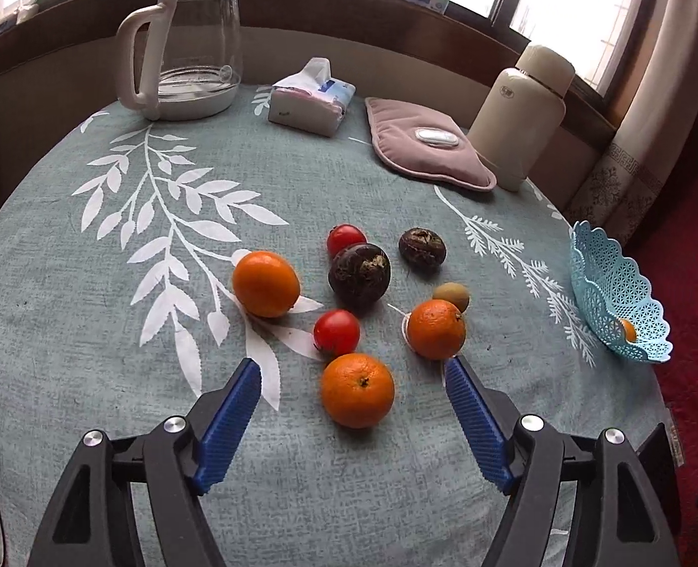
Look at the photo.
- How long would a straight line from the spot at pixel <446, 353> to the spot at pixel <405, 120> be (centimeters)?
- 34.0 cm
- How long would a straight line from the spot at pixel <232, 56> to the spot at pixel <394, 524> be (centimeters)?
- 50.2 cm
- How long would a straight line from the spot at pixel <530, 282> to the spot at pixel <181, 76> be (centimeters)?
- 50.6 cm
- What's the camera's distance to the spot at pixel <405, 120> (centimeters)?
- 38.8 cm
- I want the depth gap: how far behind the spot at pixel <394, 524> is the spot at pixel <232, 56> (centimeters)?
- 18.9 cm
